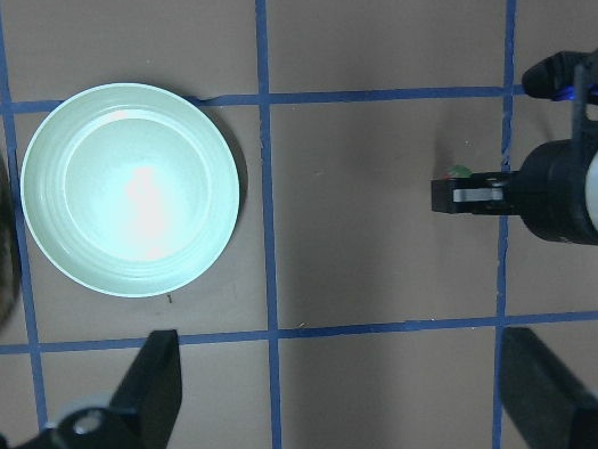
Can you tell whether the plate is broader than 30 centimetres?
no
